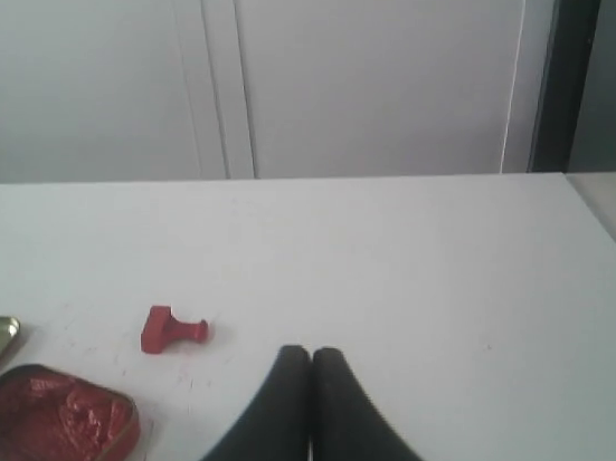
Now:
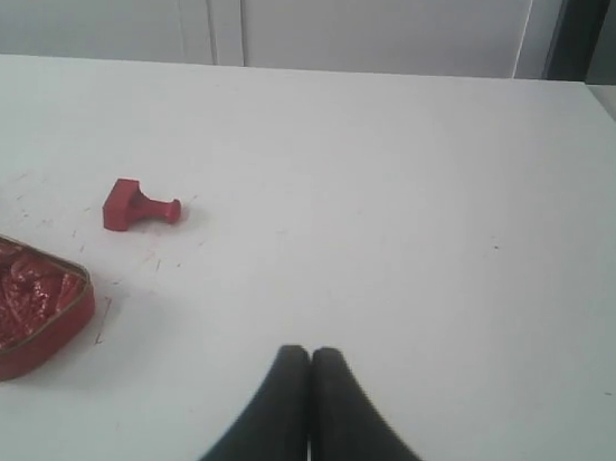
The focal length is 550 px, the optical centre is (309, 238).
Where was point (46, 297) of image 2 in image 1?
[99, 424]
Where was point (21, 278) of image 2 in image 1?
[76, 408]
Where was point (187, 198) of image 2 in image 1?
[212, 316]
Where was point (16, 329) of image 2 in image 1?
[75, 457]
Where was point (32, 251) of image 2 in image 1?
[84, 383]
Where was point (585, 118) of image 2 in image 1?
[564, 212]
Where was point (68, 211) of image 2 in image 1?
[110, 337]
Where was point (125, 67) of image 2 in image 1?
[150, 190]
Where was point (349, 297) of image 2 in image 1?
hidden
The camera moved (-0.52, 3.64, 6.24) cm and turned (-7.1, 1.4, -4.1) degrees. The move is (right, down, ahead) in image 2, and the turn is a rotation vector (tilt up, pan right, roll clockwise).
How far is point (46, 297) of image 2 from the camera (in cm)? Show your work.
In image 1: (99, 424)
Lens distortion: small
Without the rotation = (99, 424) rotated by (7.1, -1.4, 4.1) degrees = (80, 337)
Parallax in y = 337 - 297 = 40 px
Pixels from centre = 337 - 238 = 99 px
Depth = (focal length * move down - pixels from centre * move ahead) / parallax = (550 * 3.64 - 99 * 6.24) / 40 = (2002 - 617.76) / 40 = 1384.24 / 40 = 34.6 cm
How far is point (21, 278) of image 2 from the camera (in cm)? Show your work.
In image 1: (76, 408)
Lens distortion: small
Without the rotation = (76, 408) rotated by (7.1, -1.4, 4.1) degrees = (58, 320)
Parallax in y = 320 - 278 = 42 px
Pixels from centre = 320 - 238 = 82 px
Depth = (focal length * move down - pixels from centre * move ahead) / parallax = (550 * 3.64 - 82 * 6.24) / 42 = (2002 - 511.68) / 42 = 1490.32 / 42 = 35.5 cm
